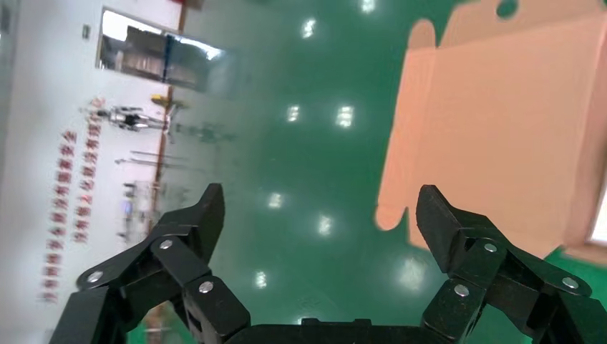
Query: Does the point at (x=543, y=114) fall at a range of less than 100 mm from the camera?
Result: No.
